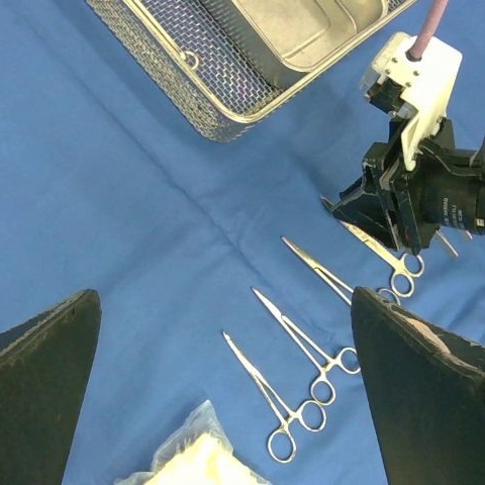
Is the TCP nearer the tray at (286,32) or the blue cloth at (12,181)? the blue cloth
